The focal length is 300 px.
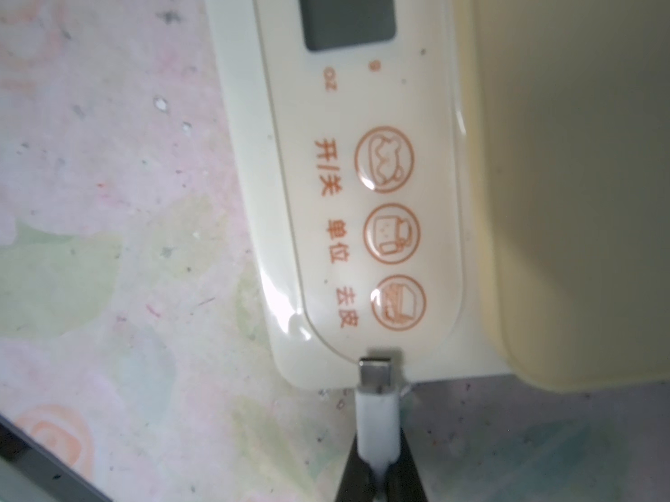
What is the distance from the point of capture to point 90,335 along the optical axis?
0.108m

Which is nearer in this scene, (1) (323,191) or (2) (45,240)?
(1) (323,191)

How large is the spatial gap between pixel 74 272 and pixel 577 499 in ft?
0.574

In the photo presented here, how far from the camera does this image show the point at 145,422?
0.363 feet

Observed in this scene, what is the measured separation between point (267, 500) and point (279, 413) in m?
0.033

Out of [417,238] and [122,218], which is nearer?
[417,238]

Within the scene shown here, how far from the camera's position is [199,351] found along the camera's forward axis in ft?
0.336

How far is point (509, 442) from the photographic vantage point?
89 millimetres

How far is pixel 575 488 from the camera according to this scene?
0.087 meters

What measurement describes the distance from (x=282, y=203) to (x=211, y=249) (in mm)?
29

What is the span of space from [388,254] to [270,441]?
0.073 metres

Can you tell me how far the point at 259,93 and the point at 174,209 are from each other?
0.136 feet

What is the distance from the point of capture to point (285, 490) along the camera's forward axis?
0.346ft

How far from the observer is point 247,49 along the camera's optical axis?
78 mm

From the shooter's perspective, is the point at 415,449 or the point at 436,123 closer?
the point at 436,123

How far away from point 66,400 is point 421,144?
139mm

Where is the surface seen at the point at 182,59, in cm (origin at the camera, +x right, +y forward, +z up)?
(-3.9, 8.9, 4.7)

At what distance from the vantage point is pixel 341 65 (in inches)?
2.83

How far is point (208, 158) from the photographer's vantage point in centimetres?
9.2

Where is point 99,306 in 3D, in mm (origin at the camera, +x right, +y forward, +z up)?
(-73, 106, -17)

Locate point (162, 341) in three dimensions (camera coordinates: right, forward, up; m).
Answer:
(-0.054, 0.104, -0.027)
